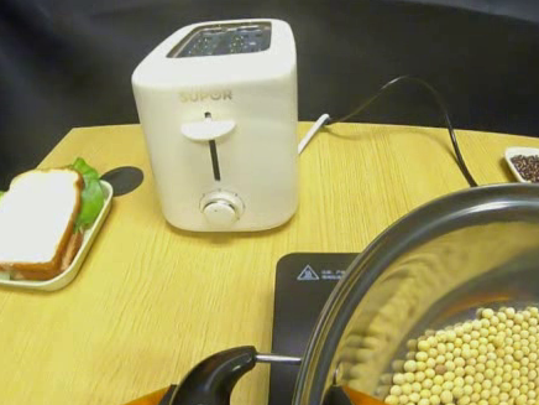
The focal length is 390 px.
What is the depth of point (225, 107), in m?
0.249
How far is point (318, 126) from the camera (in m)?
0.458
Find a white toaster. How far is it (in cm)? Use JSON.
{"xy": [218, 76], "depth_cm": 23.8}
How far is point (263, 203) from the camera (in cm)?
30.8
